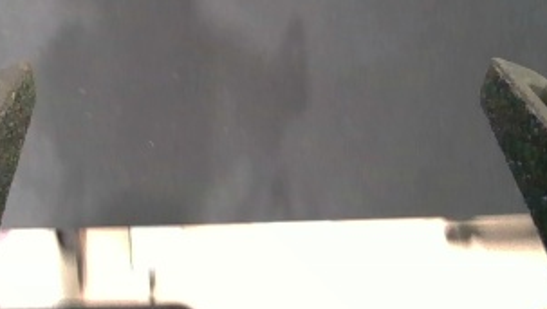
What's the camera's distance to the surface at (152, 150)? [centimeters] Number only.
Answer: 28.5
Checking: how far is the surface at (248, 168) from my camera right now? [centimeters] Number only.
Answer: 30.3
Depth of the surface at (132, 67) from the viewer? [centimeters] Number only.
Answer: 26.6
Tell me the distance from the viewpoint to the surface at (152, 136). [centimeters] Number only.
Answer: 28.2
